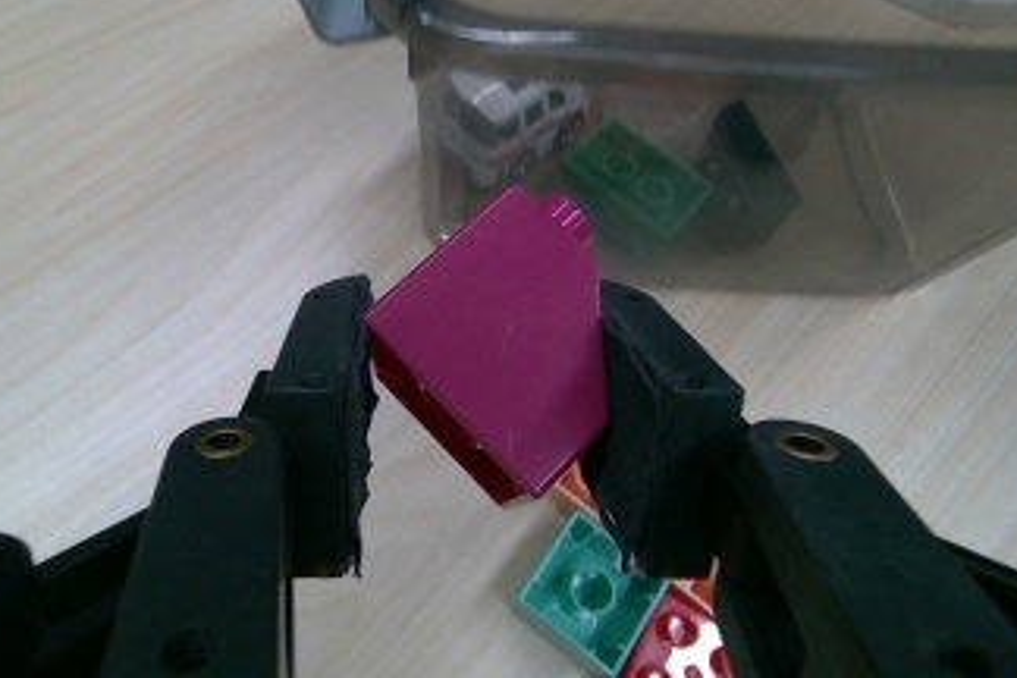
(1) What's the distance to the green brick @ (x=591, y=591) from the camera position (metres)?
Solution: Approximately 0.196 metres
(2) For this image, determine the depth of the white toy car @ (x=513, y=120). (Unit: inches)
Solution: Approximately 7.1 inches
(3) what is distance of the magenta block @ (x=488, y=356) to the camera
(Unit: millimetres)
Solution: Approximately 91 millimetres
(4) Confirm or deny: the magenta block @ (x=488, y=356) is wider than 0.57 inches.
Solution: Yes
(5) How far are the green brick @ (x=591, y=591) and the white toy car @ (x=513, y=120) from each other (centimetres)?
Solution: Approximately 13.5 centimetres
